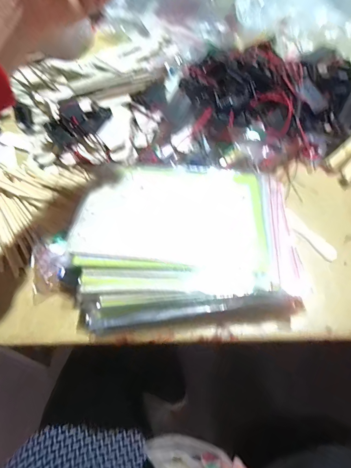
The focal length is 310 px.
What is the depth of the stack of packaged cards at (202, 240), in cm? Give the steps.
Opposite edges: (67, 246), (296, 247)
Real size: about 28.1 cm
Apparent size = sqrt((296 - 67)^2 + (247 - 246)^2) = 229 px
Distance = focal length * real size / apparent size = 310 * 28.1 / 229 = 38.0 cm
